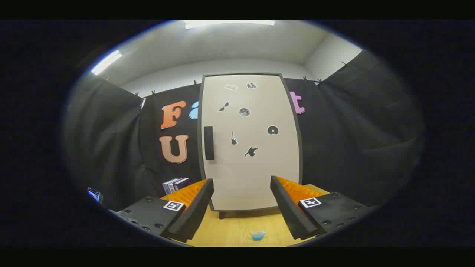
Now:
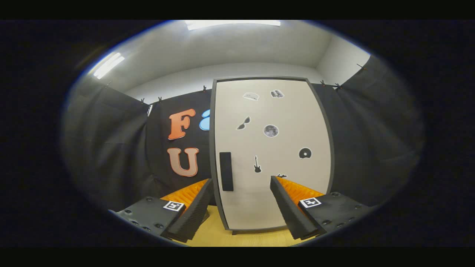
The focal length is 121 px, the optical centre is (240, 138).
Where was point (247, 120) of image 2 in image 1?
[226, 104]
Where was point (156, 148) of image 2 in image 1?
[148, 137]
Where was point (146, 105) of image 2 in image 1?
[140, 98]
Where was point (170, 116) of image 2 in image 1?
[163, 108]
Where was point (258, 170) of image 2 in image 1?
[234, 143]
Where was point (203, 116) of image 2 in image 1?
[193, 107]
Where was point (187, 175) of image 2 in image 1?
[178, 162]
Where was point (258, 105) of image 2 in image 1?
[236, 94]
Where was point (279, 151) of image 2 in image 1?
[251, 128]
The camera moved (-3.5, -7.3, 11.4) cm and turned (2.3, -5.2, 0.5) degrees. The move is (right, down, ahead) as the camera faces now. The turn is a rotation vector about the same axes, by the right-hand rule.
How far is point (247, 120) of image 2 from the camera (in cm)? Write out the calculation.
In image 1: (226, 104)
Lens distortion: too large to triangulate
Estimated depth ≈ 38.9 cm
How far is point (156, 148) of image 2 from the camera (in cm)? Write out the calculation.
In image 1: (148, 137)
Lens distortion: too large to triangulate
Estimated depth ≈ 103.3 cm
